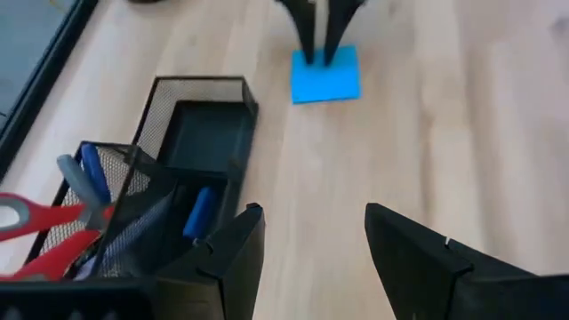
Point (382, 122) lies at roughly 30.2 cm from the camera.
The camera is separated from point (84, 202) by 21.5 cm.
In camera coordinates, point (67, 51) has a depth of 42.7 cm.
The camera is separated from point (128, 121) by 36.2 cm.
